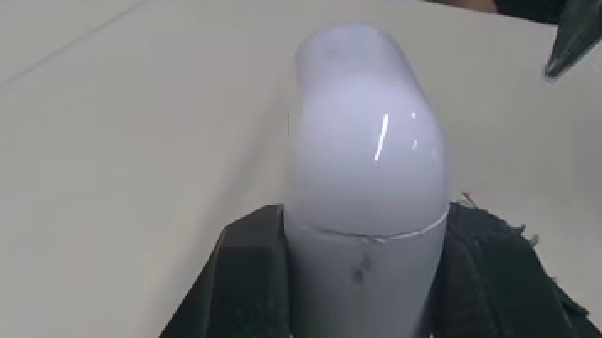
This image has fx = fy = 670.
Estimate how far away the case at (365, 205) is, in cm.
7.8
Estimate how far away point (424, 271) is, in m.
0.078
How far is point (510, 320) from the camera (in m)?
0.066
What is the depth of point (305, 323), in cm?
8.2
